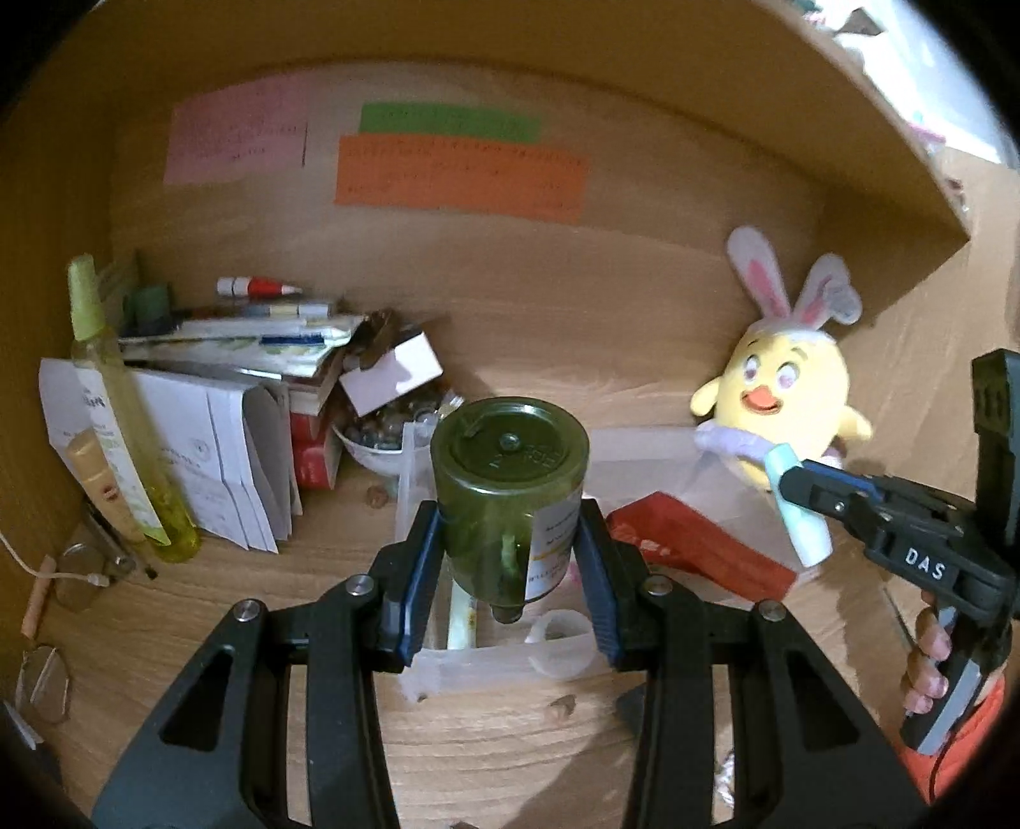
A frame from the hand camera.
(1) If the lens is focused on the dark green bottle at pixel (508, 458), should I tell the photographer to turn the focus nearer or farther to sharpen the yellow chick plush?
(A) nearer
(B) farther
Solution: (B) farther
(2) To move the yellow chick plush onto the spot of the dark green bottle at pixel (508, 458) by the shortest path, which way does it go in the image, right or left?
(A) left
(B) right
Solution: (A) left
(3) Turn this photo 90° to the right: does the dark green bottle at pixel (508, 458) end up above or below the yellow chick plush?
(A) above
(B) below
Solution: (A) above
(4) If they were matching objects, which would take up more pixels in this wrist-camera shot, the dark green bottle at pixel (508, 458) or the yellow chick plush?
(A) the dark green bottle
(B) the yellow chick plush
Solution: (A) the dark green bottle
